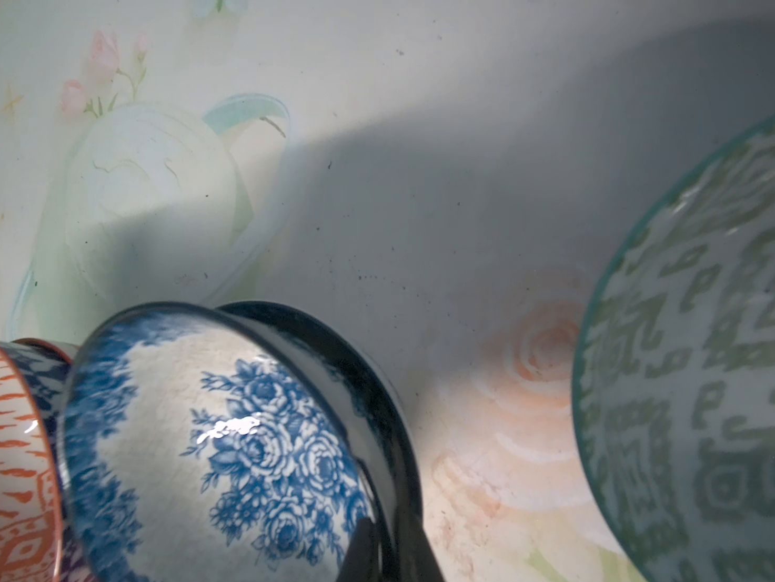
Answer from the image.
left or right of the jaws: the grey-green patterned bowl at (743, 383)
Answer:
Right
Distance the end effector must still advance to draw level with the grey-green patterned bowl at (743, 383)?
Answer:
0.03 metres
